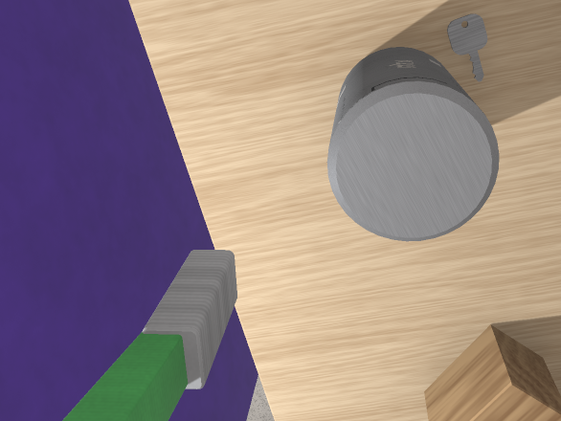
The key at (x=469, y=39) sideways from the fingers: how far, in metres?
right by 0.043 metres

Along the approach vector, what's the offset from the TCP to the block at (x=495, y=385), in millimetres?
160 millimetres

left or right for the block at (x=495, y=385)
right

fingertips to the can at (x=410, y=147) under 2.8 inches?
nope

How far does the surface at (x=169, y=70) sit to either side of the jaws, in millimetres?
left by 140 millimetres

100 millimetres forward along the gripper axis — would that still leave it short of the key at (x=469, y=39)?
yep

